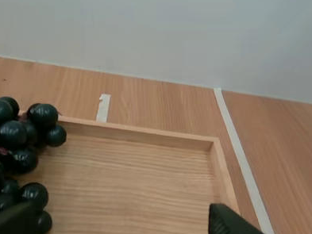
The photo places the point at <209, 179> at a depth of 30.2 cm.
The tray at <133, 192> lies at roughly 27.2 cm from the camera.
The segment joining the tray at <133, 192> and the point at <209, 179> has a length of 8.0 cm.
The point at <129, 204> sits 26.1 cm from the camera.
